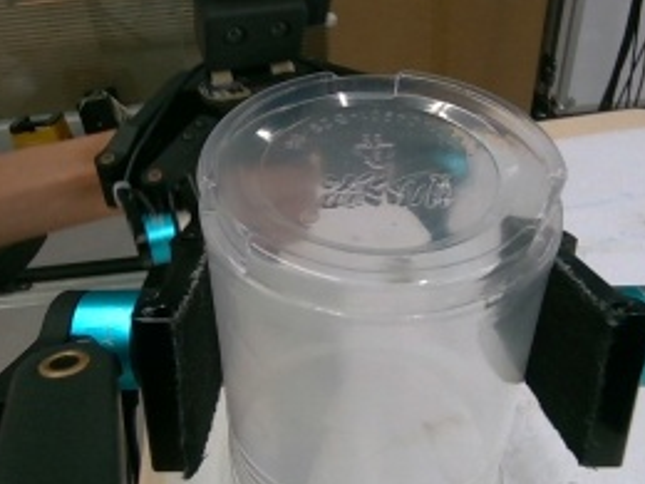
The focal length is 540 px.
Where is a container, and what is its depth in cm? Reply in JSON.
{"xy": [380, 179], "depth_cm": 8.0}
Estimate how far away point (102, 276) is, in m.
1.333
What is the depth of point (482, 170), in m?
0.081
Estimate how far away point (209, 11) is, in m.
0.206
